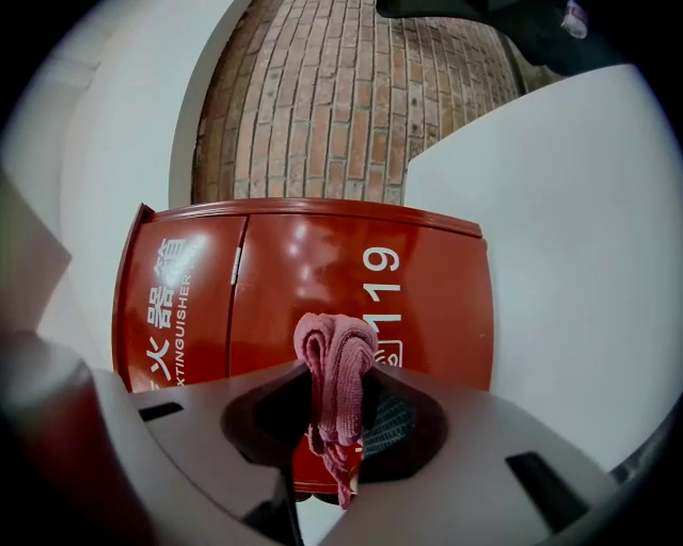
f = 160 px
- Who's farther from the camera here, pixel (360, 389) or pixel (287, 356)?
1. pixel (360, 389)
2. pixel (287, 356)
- 2.
